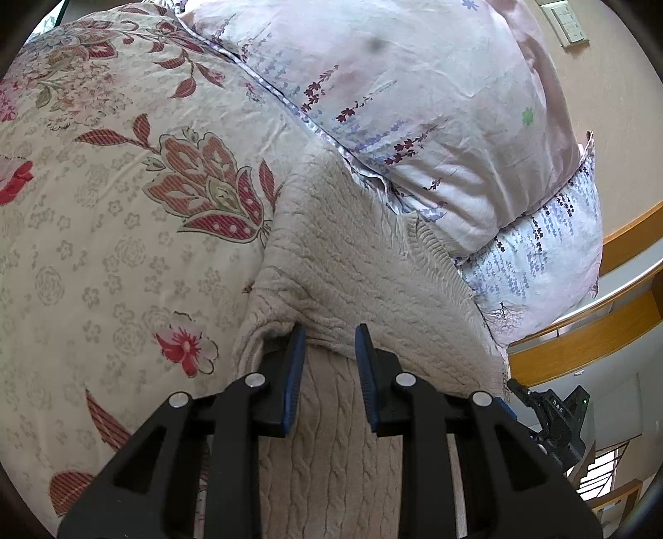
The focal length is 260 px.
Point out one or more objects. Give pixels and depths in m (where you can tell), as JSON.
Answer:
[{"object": "floral bedsheet", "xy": [103, 248]}, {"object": "lavender-print pillows", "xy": [414, 103], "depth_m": 0.185}, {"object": "cream cable-knit sweater", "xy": [352, 265]}]

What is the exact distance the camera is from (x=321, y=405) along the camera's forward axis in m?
0.118

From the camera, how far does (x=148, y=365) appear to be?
7.2 cm

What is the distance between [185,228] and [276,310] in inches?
2.28

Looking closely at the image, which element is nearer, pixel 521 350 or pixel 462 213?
pixel 462 213

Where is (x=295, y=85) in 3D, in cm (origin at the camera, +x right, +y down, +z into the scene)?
(-3.2, -17.1, 18.9)

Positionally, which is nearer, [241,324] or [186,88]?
[241,324]

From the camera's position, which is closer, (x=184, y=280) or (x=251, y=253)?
(x=184, y=280)

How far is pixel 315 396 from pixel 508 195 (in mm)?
336

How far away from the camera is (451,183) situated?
25.4cm

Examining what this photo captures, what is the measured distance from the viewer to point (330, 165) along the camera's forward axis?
0.191m

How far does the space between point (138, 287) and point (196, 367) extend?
0.039 meters

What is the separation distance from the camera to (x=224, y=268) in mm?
114

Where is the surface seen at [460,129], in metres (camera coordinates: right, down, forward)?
(0.128, -0.138, 0.198)

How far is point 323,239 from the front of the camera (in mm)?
156

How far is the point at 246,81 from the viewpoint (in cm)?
18.8

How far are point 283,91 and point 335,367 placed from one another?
9.61 inches

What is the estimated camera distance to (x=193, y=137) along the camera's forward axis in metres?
0.124
